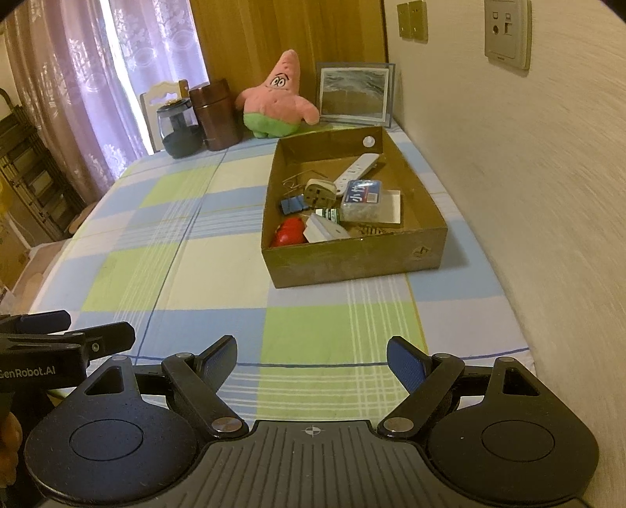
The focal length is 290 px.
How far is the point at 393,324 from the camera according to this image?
303mm

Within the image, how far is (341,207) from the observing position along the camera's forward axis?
0.405 meters

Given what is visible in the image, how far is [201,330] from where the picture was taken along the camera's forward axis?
1.091ft

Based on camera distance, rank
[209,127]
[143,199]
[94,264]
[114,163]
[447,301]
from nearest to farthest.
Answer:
[447,301] → [94,264] → [143,199] → [209,127] → [114,163]

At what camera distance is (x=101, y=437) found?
4.2cm

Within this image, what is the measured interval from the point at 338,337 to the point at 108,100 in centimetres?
198.5

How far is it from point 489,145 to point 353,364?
1.018 feet

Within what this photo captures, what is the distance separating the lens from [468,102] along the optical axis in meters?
0.316

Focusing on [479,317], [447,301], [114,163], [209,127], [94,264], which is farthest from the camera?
[114,163]

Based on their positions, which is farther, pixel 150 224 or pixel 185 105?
pixel 185 105

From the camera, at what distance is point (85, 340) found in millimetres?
121

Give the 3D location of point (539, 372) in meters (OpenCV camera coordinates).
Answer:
(0.238, 0.108, 0.224)

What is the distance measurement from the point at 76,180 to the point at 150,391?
2500 millimetres

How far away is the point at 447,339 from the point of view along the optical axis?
278 mm

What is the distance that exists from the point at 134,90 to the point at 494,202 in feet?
6.231

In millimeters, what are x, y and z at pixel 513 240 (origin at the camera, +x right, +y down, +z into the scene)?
(232, -34, 280)

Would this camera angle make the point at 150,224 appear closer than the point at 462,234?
No

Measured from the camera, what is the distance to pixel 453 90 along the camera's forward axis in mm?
346

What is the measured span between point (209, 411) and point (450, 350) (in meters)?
0.271

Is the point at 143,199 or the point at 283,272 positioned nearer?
the point at 283,272

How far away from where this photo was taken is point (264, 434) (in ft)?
0.177

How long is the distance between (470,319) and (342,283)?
0.158 meters

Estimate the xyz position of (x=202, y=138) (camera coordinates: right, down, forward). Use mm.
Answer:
(-321, -385, 749)
